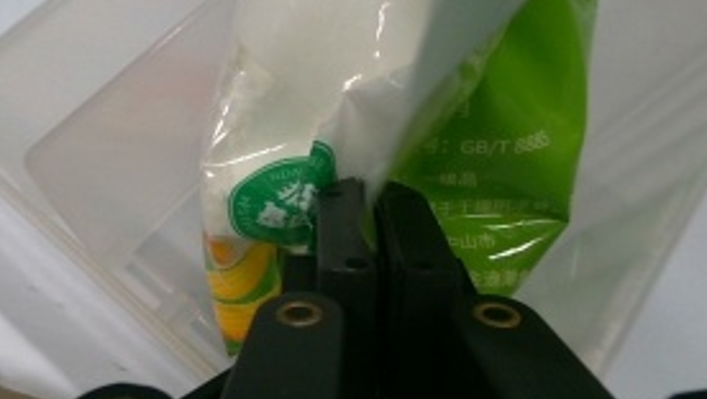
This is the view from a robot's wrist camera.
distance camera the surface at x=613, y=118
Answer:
203 millimetres.
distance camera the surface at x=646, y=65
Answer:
216 millimetres.
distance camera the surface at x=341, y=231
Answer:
77 millimetres.
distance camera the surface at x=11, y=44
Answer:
185 millimetres.
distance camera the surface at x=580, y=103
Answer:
105 millimetres.
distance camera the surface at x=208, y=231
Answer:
101 millimetres.
